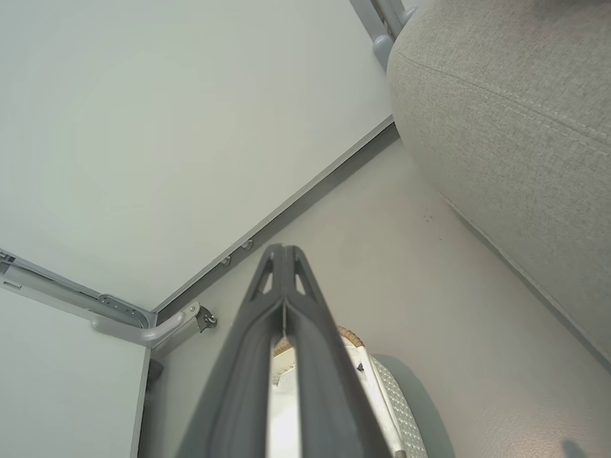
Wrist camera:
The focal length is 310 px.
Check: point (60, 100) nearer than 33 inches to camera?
Yep
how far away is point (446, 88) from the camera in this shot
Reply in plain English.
11.8 inches, roughly.
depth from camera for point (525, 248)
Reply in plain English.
I'd estimate 11.5 inches.
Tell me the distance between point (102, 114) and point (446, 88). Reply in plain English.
About 24.4 inches.
